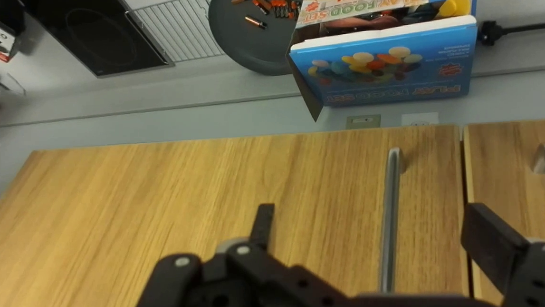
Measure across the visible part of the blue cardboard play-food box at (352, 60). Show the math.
Physical size ≈ 30.0 cm
Endpoints: (288, 60), (472, 60)
Size in the image = 472 - 288 = 184 px
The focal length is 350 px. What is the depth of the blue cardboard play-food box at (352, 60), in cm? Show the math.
Distance = focal length * physical size / size in the image = 350 * 30.0 / 184 = 57.1 cm
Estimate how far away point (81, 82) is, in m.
1.119
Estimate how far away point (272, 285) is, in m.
0.092
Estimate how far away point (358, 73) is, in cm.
62.0
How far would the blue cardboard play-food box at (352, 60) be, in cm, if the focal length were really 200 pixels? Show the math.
Distance = focal length * physical size / size in the image = 200 * 30.0 / 184 = 32.6 cm
